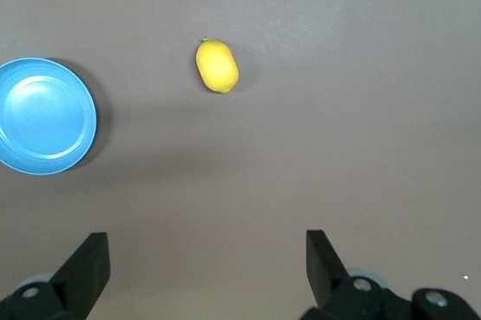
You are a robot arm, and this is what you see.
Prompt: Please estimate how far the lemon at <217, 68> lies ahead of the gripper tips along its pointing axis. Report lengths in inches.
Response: 14.8

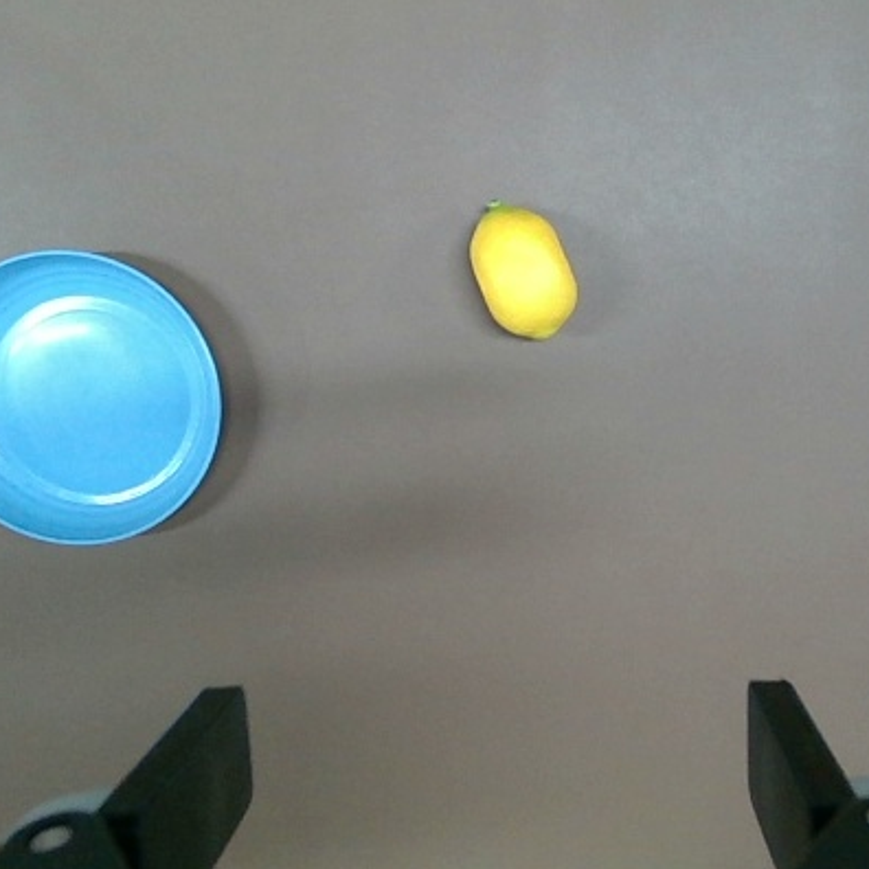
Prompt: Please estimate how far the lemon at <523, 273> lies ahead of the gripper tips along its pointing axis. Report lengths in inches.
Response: 15.0

